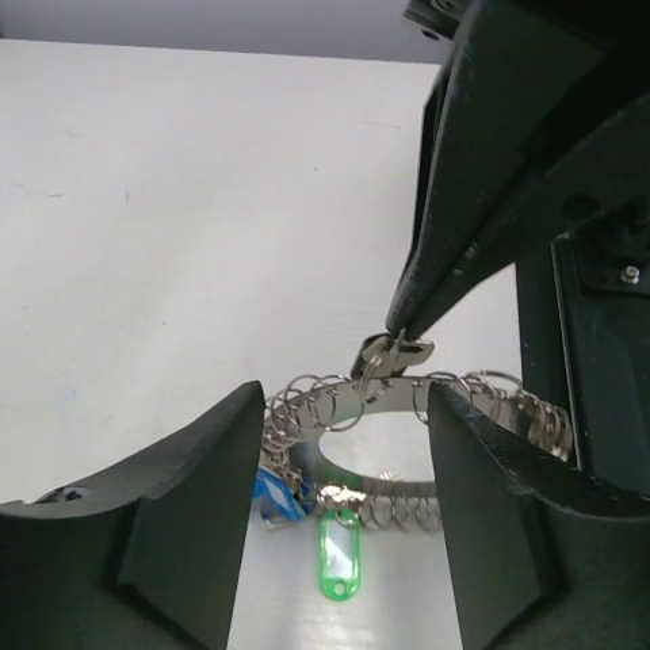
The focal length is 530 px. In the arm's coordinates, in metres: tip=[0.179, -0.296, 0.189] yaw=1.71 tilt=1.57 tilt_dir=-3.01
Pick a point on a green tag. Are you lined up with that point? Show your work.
Green tag: at (339, 531)
Where the gripper would land, going straight down: (347, 572)
Error right in the image ≈ -0.005 m
Error up in the image ≈ 0.021 m
Image right, in the arm's axes = (cos(yaw), sin(yaw)) = (cos(1.71), sin(1.71)) = (-0.139, 0.990)
Image up, in the arm's axes = (-sin(yaw), cos(yaw)) = (-0.990, -0.139)
Move = error right × image right + error up × image up = -0.005 × (-0.139, 0.990) + 0.021 × (-0.990, -0.139) = (-0.020, -0.008) m
Target = tip + move = (0.179, -0.296) + (-0.020, -0.008) = (0.159, -0.304) m
Distance to move = √((-0.020)² + (-0.008)²) = 0.022 m
Lined up (within 0.02 m)? 0.022 ≥ 0.02, so no
